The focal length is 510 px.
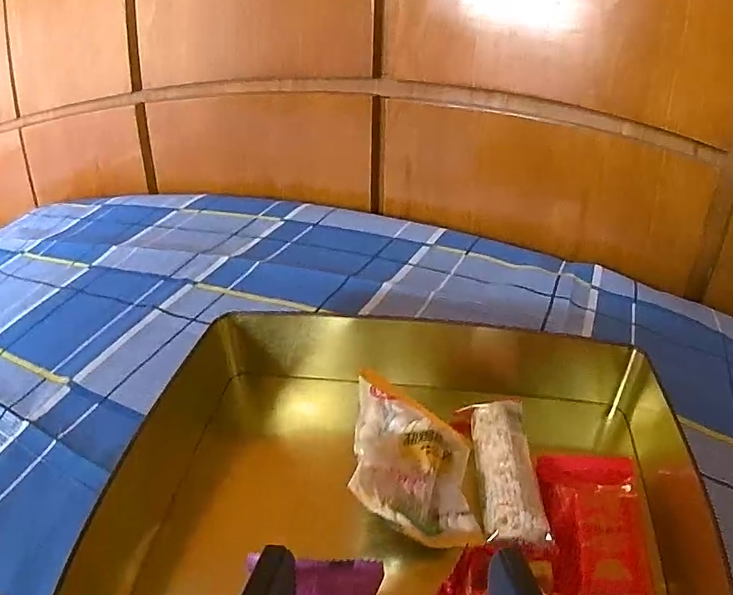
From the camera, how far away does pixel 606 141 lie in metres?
0.47

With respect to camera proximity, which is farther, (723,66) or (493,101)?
(493,101)

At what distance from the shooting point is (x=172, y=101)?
66.5cm

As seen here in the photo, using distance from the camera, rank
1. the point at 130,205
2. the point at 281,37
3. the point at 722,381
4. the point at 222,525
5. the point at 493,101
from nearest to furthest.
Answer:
the point at 222,525 < the point at 722,381 < the point at 493,101 < the point at 281,37 < the point at 130,205

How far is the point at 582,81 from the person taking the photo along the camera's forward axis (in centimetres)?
45.4

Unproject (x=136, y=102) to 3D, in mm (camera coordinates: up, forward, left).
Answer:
(315, 688, 344)

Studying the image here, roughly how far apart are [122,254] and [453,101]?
1.318 feet

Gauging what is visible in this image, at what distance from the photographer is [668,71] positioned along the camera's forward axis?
16.05 inches

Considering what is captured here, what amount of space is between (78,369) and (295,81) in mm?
411

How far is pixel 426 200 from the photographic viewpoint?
1.938 ft

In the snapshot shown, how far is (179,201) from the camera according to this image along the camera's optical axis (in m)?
0.68

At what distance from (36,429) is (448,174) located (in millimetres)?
474

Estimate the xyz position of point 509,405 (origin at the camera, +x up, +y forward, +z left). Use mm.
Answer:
(-60, 280, -82)

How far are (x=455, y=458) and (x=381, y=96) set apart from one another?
1.449ft

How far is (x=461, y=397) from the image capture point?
12.72 inches

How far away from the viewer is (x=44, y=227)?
2.218ft

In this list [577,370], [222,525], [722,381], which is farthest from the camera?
[722,381]

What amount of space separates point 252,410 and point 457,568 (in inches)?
6.80

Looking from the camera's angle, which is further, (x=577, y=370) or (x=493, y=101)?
(x=493, y=101)

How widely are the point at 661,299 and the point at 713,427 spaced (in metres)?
0.18

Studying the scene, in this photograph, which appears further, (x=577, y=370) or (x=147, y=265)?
(x=147, y=265)

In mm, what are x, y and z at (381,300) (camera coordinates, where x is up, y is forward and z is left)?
(-3, 427, -12)

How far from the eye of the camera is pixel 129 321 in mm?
420
